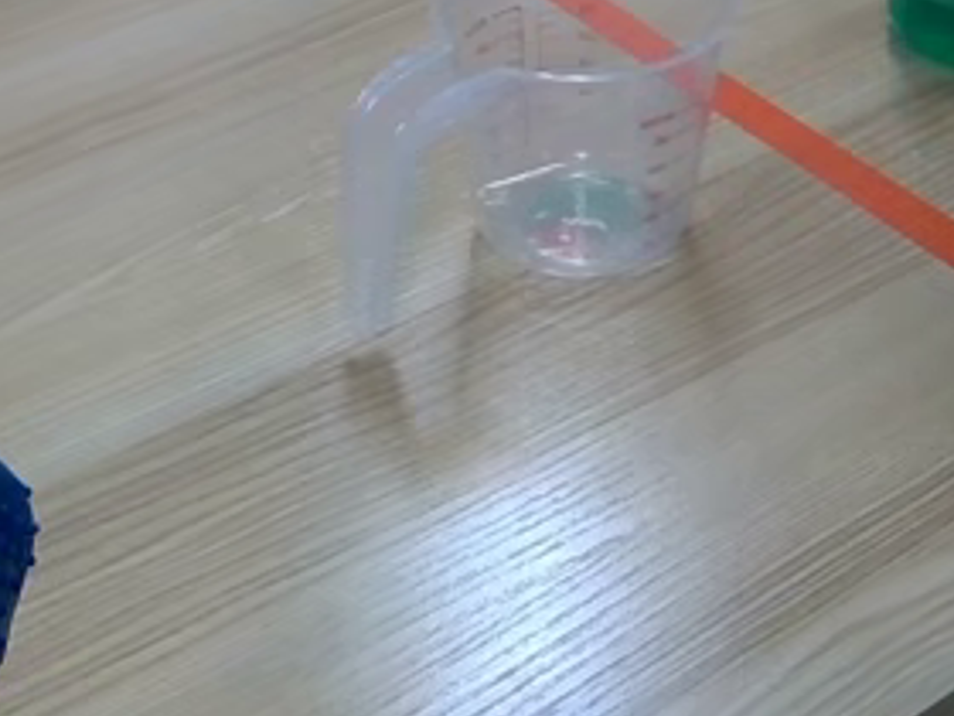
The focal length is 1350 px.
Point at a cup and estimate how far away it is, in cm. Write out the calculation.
Location: (587, 141)
Endpoints: (345, 132), (706, 132)
Apparent size = 706 - 345 = 361 px
True size ≈ 11.2 cm
Depth = focal length × true size / apparent size = 1350 × 11.2 / 361 = 41.9 cm
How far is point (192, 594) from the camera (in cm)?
36.9
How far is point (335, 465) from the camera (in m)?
0.399
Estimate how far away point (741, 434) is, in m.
0.393
